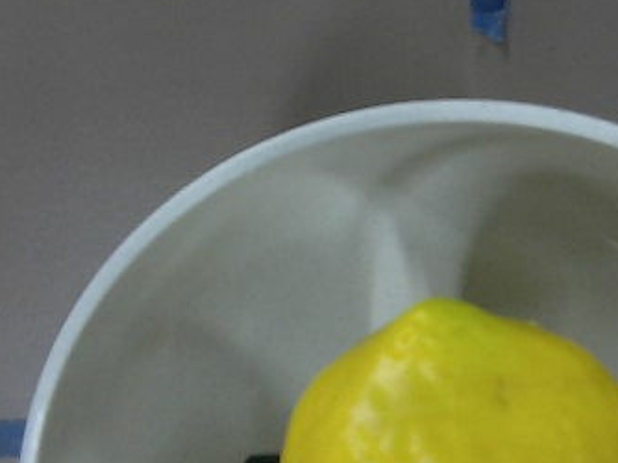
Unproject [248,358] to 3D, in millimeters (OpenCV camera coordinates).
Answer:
(-14, 29, 202)

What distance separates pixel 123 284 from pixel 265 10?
0.08 meters

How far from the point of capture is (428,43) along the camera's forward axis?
197 millimetres

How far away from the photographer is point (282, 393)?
8.22 inches

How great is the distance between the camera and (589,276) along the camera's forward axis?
0.659ft

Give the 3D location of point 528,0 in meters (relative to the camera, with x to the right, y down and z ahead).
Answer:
(0.050, -0.053, 0.191)

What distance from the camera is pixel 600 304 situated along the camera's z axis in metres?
0.20

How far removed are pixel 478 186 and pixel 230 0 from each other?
73mm

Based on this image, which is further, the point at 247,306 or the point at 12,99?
the point at 12,99

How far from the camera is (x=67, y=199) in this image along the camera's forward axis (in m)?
0.22

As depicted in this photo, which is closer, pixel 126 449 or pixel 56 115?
pixel 126 449

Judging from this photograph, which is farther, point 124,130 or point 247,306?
point 124,130

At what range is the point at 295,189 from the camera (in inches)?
6.90

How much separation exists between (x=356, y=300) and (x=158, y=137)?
0.205 feet

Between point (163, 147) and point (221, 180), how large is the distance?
0.07 meters

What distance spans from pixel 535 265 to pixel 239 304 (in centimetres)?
7.0

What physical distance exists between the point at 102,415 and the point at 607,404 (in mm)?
93

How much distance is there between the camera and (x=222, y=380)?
0.20 meters

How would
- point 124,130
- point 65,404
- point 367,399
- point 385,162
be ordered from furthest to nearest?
point 124,130
point 385,162
point 65,404
point 367,399

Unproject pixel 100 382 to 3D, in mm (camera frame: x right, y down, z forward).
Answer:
(-38, 28, 165)

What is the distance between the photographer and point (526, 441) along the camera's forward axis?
0.13 meters

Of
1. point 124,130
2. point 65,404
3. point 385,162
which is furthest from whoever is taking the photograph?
point 124,130

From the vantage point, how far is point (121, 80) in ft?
0.70
